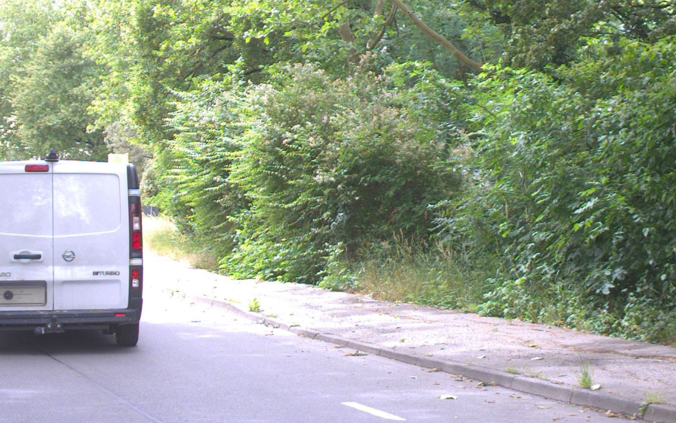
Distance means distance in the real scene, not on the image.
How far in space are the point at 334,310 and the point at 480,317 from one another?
2567 mm

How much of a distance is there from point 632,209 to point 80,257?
5.54 meters

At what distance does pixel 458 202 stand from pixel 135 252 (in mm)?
9371

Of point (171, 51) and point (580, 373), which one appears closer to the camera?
point (580, 373)

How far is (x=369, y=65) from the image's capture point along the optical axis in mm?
30782

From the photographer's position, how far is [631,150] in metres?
16.4

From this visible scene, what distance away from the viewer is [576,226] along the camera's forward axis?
1732 centimetres

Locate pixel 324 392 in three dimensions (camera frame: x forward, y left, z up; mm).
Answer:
(12904, 105, -1437)

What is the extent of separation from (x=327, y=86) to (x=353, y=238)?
7.44 meters

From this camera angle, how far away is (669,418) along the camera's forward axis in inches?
425

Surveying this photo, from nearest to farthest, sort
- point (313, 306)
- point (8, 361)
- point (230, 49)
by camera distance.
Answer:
point (8, 361) → point (313, 306) → point (230, 49)

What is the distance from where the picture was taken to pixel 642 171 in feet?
53.9

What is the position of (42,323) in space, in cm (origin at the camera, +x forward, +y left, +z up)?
(1535, 283, -106)

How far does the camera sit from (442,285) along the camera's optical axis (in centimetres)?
2110

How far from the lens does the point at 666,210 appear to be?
1695cm

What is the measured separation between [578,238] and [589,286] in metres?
0.71

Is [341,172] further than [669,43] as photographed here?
Yes

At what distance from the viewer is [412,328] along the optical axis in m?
17.7

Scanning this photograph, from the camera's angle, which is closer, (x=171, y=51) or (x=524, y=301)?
(x=524, y=301)

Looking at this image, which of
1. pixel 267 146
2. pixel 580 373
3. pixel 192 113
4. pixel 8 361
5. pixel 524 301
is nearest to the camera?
pixel 580 373

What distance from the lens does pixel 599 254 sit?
17.5 meters

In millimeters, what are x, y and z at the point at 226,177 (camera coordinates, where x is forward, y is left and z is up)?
(31944, 2215, 672)

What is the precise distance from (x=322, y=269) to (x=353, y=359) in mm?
10493
